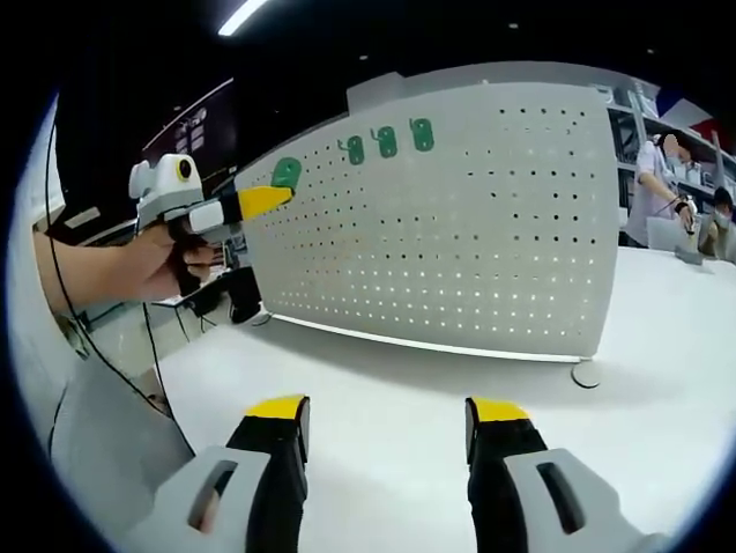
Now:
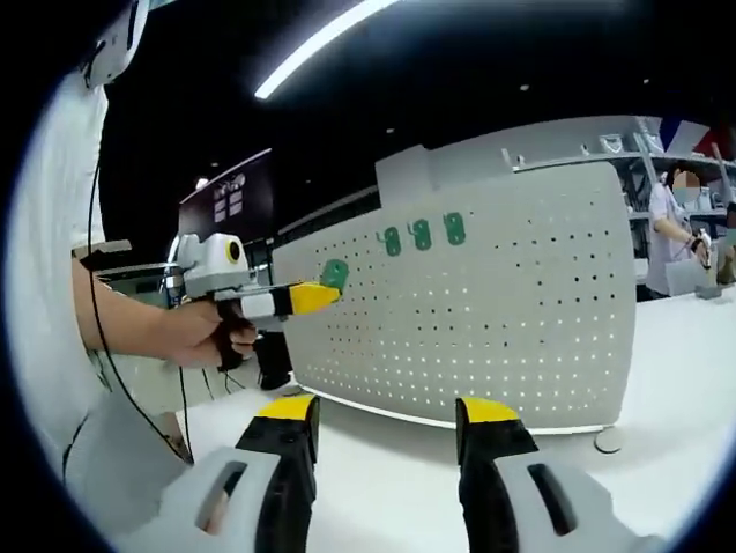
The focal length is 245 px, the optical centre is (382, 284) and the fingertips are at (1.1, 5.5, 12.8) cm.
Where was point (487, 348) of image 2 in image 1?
[457, 261]
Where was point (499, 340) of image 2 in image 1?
[470, 253]
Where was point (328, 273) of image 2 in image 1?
[278, 173]
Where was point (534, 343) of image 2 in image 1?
[508, 257]
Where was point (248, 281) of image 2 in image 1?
[202, 200]
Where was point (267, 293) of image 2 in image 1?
[215, 202]
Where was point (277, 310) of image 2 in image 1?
[226, 219]
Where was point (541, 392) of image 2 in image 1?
[515, 312]
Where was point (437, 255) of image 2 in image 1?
[403, 162]
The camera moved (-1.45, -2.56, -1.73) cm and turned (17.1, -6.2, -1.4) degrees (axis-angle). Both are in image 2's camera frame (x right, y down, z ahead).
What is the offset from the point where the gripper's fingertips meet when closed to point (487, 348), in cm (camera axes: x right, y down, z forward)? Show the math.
Same point in image 1: (457, 261)
Lens distortion: too large to triangulate
Estimated depth ~ 30.8 cm
Right of the camera ~ 14.4 cm
Down from the camera ~ 8.8 cm
Offset = (right, down, depth) - fingertips = (14.4, 8.8, 30.8) - (1.1, 5.5, 12.8) = (13.3, 3.3, 18.0) cm
Between the fingers? no
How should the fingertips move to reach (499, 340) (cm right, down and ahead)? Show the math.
Same point in image 1: (470, 253)
Lens distortion: too large to triangulate
Estimated depth ~ 29.6 cm
Right of the camera ~ 15.8 cm
Down from the camera ~ 7.5 cm
Offset = (right, down, depth) - fingertips = (15.8, 7.5, 29.6) - (1.1, 5.5, 12.8) = (14.7, 2.0, 16.8) cm
Between the fingers? no
